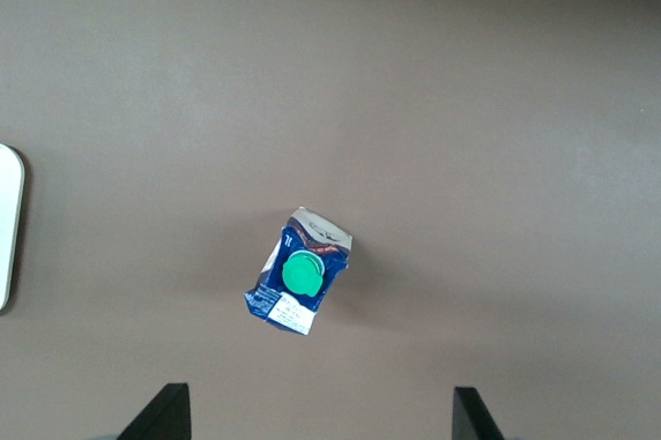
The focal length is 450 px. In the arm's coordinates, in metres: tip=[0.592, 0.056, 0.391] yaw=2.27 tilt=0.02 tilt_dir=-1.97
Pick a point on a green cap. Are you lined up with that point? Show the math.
Green cap: at (304, 267)
Going straight down, the gripper lands at: (347, 253)
Gap right in the picture: about -0.030 m
Gap up in the picture: about 0.016 m (as if seen from straight overhead; perspective puts the point's pixel below the landing spot)
Picture right, in the arm's axes = (cos(yaw), sin(yaw)) = (cos(2.27), sin(2.27)) = (-0.644, 0.765)
Picture up, in the arm's axes = (-sin(yaw), cos(yaw)) = (-0.765, -0.644)
Move = gap right * picture right + gap up * picture up = -0.030 * (-0.644, 0.765) + 0.016 * (-0.765, -0.644) = (0.007, -0.033) m
New position = tip + move = (0.592, 0.056) + (0.007, -0.033) = (0.599, 0.023) m
Length of the move = sqrt(0.007^2 + (-0.033)^2) = 0.034 m
Lined up (within 0.02 m)? 0.034 >= 0.02, so no
